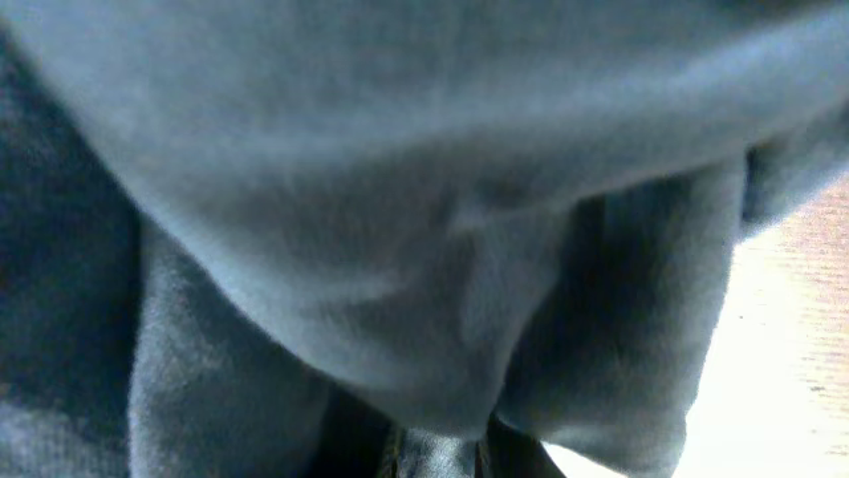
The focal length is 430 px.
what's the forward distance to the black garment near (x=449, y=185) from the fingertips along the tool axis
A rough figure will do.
About 7 mm along the axis.
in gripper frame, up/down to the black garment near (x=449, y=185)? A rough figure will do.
You need 46 mm up.
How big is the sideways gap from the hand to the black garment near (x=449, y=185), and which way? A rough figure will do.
Just about 6 mm to the right.
